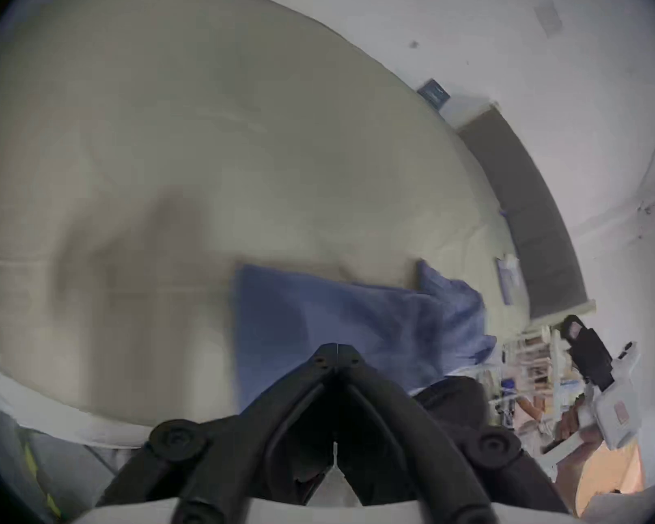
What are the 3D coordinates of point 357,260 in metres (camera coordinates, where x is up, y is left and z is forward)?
(0.002, -0.033, 0.255)

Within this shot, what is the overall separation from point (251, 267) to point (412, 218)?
0.281 metres

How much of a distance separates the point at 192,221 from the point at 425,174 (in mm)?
477

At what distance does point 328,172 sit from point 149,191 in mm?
200

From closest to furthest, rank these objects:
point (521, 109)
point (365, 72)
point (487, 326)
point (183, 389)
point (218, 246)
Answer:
1. point (183, 389)
2. point (218, 246)
3. point (487, 326)
4. point (365, 72)
5. point (521, 109)

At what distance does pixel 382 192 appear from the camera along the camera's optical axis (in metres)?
0.328

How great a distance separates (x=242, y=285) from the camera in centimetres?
16.9

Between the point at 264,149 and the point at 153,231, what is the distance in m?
0.143

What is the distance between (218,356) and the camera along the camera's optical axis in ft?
0.482

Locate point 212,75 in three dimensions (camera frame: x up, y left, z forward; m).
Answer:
(0.234, 0.150, 0.204)

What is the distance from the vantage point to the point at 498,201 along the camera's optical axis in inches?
33.99

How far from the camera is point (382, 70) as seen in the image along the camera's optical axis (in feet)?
2.277

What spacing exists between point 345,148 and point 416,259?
7.73 inches

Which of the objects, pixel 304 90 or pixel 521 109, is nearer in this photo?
pixel 304 90

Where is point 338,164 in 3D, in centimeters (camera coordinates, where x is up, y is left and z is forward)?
(12.9, -1.4, 28.7)

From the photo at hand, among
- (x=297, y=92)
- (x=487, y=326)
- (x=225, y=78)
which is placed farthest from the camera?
(x=487, y=326)

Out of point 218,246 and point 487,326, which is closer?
point 218,246

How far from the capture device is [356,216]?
0.906ft

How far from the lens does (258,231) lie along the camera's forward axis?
0.194 metres

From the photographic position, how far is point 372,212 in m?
0.298

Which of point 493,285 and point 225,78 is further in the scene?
point 493,285

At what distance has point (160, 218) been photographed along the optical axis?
5.77 inches

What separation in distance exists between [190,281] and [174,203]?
0.213 feet
